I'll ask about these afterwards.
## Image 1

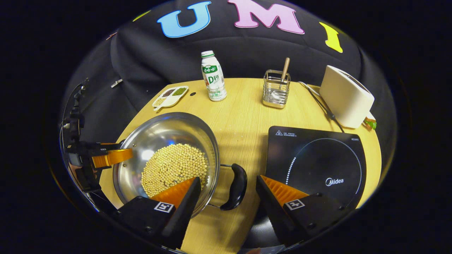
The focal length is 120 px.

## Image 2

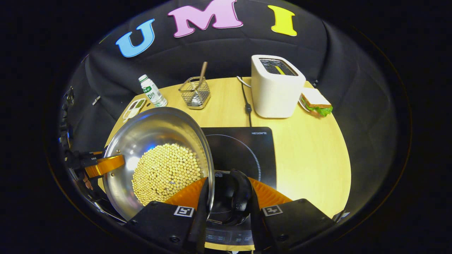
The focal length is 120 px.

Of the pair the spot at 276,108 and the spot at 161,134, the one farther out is the spot at 276,108.
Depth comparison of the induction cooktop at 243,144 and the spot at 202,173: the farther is the induction cooktop at 243,144.
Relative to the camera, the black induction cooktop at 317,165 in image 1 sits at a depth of 5.6 inches.
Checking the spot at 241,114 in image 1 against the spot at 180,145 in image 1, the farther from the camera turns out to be the spot at 241,114 in image 1.
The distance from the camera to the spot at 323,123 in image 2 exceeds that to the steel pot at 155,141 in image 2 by 3.1 inches.
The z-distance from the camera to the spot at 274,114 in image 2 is 12.3 inches.
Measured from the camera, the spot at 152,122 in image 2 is 7.6 inches away.
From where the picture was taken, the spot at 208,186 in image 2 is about 4.1 inches away.
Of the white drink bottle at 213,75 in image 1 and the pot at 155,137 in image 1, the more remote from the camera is the white drink bottle.
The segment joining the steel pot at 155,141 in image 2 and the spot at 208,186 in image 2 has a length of 7.1 inches.
